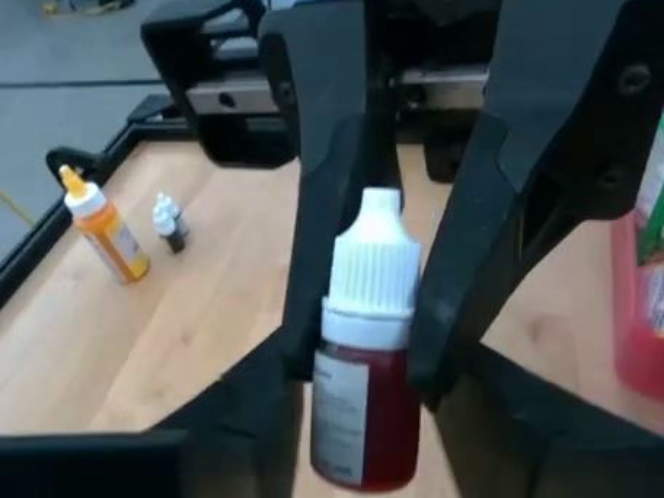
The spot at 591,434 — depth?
2.3 in

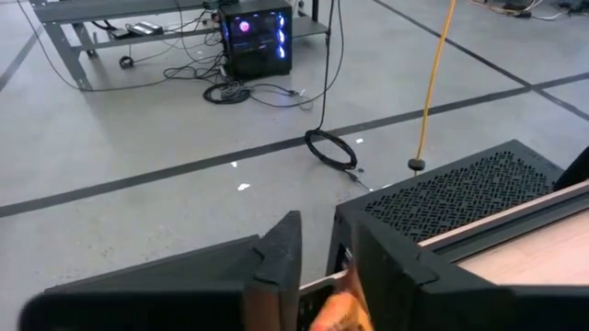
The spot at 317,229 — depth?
50.1 in

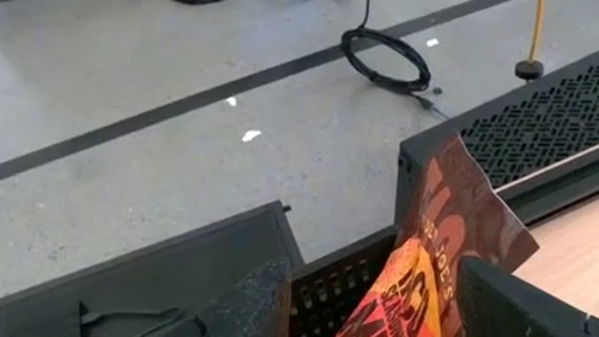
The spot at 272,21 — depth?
70.4 in

